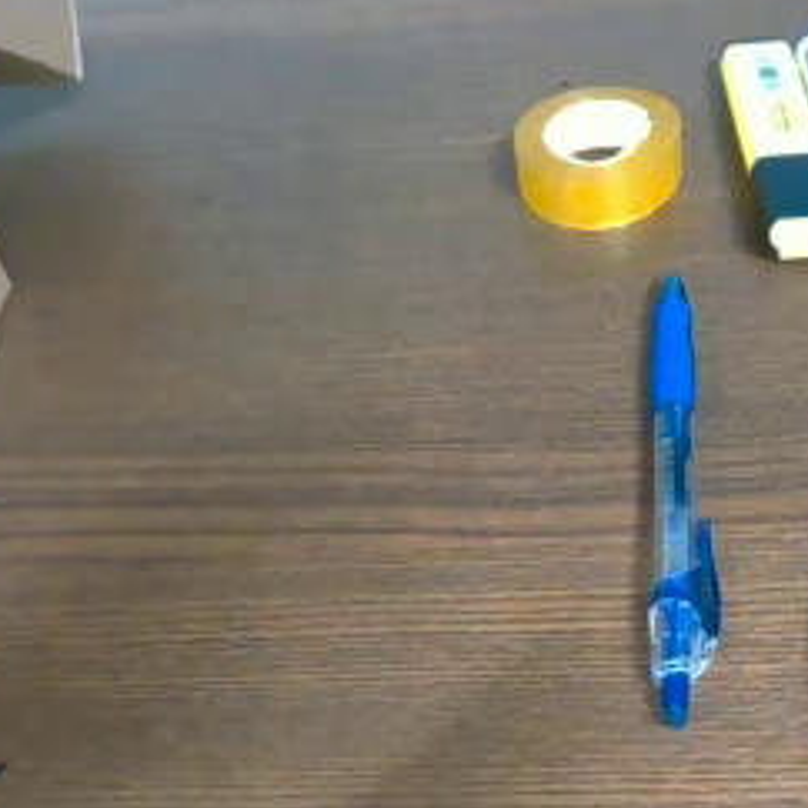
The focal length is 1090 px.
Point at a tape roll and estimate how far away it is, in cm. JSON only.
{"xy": [595, 138], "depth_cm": 35.6}
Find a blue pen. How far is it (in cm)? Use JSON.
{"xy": [686, 565], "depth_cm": 25.2}
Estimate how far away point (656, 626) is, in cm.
24.3
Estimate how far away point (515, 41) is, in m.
0.436
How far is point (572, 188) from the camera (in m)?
0.345
